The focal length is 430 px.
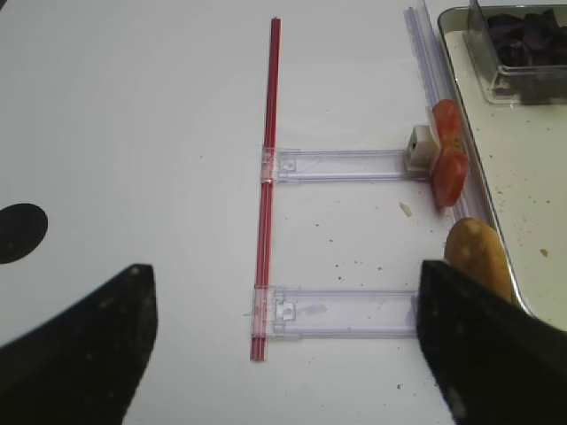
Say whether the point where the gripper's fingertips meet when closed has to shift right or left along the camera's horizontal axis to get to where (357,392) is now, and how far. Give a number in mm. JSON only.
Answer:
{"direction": "right", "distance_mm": 49}

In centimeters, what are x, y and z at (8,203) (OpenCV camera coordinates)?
(-25.3, 1.0, 40.0)

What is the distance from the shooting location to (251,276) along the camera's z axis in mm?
349

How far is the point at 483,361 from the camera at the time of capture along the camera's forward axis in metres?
0.087

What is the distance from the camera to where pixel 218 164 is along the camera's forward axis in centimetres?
41.3

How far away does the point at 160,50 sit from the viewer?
510mm

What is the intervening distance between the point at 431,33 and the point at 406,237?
0.269 m

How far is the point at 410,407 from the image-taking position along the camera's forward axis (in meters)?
0.292

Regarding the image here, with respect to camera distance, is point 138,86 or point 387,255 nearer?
point 387,255

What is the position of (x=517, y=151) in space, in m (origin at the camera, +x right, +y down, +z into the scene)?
(0.215, -0.038, 0.404)

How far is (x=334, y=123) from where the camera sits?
17.06 inches

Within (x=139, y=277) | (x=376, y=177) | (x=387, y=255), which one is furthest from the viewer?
(x=376, y=177)

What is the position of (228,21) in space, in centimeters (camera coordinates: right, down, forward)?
(-6.9, -20.9, 53.4)

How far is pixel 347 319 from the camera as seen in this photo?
12.83 inches

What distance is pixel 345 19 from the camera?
1.719ft

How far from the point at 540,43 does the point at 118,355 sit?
49.4 centimetres

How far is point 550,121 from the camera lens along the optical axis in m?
0.422

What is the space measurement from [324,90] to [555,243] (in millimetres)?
254

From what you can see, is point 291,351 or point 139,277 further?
point 291,351

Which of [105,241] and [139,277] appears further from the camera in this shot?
[105,241]

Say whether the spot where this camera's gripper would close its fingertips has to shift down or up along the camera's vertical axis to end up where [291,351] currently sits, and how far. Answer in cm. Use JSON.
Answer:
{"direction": "down", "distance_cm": 8.7}

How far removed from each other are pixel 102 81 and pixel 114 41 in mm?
69

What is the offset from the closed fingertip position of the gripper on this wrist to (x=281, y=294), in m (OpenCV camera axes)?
(-0.004, 0.052, 0.218)

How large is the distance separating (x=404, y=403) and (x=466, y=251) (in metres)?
0.110

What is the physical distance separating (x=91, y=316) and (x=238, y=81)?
413 millimetres

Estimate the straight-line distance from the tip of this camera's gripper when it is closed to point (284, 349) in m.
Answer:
0.213

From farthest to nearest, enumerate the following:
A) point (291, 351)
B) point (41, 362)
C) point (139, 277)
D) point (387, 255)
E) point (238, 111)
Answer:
point (238, 111), point (387, 255), point (291, 351), point (139, 277), point (41, 362)
